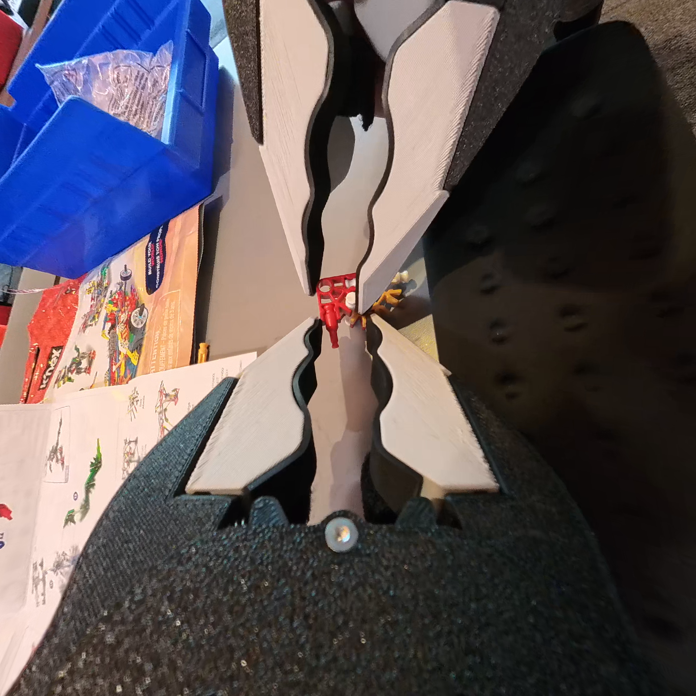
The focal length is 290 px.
**How distant is pixel (204,360) from pixel (294,254) (mm)? Format: JSON**
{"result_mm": 133}

**In the actual world, pixel (104,397) is how far from pixel (236,210) (mm)? Format: JSON**
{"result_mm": 194}

**I want the one farther from the camera, pixel (104,397) or pixel (391,442). Format: JSON**
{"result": "pixel (104,397)"}

**Estimate the camera's range to pixel (294,254). (Unit: mm) Format: JSON**
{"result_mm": 132}

**Where along the depth axis is pixel (454,563), counting from the camera (mm)? Format: JSON**
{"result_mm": 47}

**how far apart pixel (454,563) and pixel (560,503)
(Unit: mm) Format: JSON**
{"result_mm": 29}

**Depth reading at pixel (560,503) (mm)? Format: JSON**
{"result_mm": 60}

**distance camera pixel (236,210)
(Unit: mm) Format: JSON**
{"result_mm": 252}

